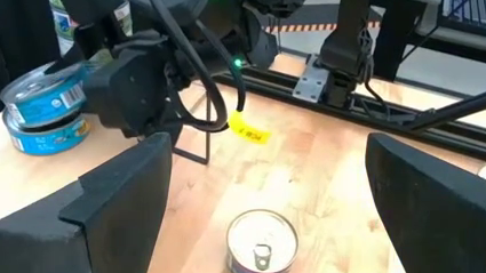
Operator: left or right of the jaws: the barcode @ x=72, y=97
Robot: left
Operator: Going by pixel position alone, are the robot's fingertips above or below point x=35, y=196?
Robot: above
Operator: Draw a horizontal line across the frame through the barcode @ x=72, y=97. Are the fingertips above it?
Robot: no
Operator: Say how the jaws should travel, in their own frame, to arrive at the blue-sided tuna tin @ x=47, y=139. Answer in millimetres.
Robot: left 198mm, then down 120mm, then forward 238mm
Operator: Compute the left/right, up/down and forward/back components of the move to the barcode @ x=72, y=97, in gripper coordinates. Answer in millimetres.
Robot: left 172mm, then down 79mm, then forward 251mm
